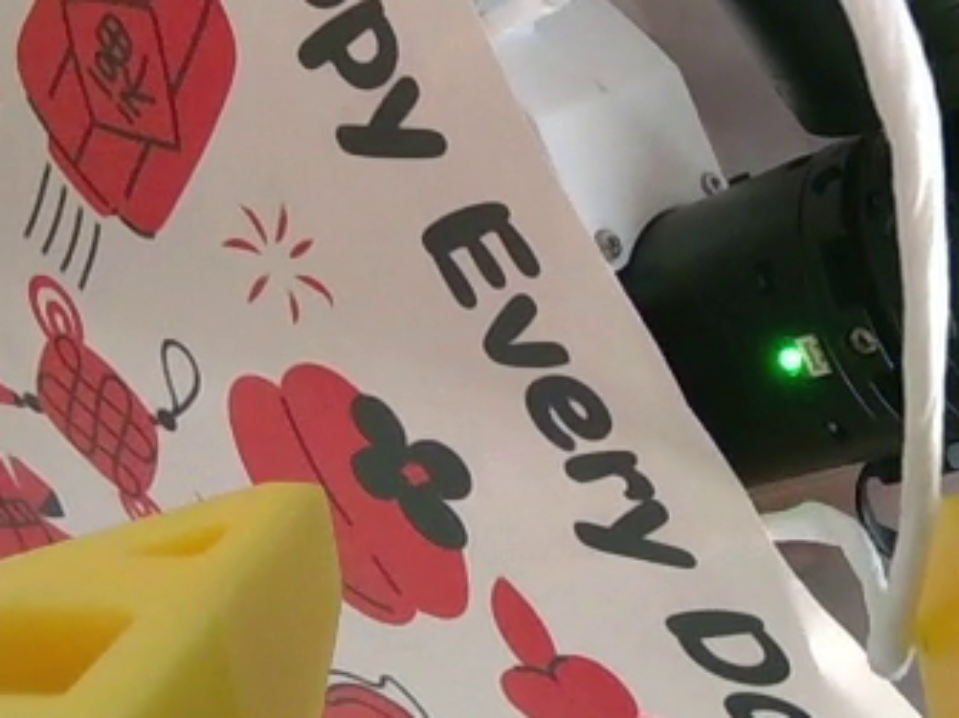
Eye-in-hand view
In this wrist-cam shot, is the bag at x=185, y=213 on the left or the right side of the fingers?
Left
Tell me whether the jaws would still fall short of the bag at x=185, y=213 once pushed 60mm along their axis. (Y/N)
Y
